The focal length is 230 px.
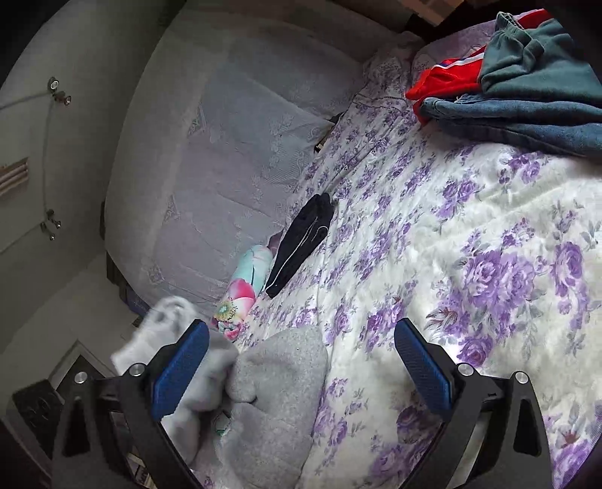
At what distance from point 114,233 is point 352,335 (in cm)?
169.3

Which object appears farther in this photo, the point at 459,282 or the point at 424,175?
the point at 424,175

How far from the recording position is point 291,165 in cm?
78.5

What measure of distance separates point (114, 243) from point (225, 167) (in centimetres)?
112.5

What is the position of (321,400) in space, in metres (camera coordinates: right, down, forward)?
(0.015, 0.120, 0.166)

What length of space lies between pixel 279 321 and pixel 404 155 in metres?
0.37

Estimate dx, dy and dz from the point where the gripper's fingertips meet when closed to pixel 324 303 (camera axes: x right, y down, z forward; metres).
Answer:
(0.026, 0.024, 0.166)

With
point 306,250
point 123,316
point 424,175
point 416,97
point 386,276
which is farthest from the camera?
point 123,316

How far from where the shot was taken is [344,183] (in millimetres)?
560

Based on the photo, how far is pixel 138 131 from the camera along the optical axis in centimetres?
83.5

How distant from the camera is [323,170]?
2.230 ft

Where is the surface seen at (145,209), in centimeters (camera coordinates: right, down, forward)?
(-86.7, -25.6, 103.9)

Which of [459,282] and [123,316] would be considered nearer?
[459,282]

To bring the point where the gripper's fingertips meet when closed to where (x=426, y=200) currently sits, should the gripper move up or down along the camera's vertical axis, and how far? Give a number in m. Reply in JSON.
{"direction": "up", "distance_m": 0.090}

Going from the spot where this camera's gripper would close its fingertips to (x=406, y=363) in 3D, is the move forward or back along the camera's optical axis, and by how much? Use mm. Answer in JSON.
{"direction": "back", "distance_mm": 34}

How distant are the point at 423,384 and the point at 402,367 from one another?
1.95 inches

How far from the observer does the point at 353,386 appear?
147 mm

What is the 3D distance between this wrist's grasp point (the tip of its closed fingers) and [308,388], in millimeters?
76

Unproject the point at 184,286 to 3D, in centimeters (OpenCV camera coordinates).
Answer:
(-69.0, 17.3, 122.1)

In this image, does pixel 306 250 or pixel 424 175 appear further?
pixel 306 250

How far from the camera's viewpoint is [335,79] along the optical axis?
23.26 inches

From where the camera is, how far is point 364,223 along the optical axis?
12.91 inches

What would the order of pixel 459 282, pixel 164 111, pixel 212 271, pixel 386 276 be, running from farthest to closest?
1. pixel 212 271
2. pixel 164 111
3. pixel 386 276
4. pixel 459 282

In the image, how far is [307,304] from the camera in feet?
1.12

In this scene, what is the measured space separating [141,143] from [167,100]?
278 millimetres

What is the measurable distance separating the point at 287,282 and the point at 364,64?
0.74 metres

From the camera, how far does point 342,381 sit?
0.530 feet
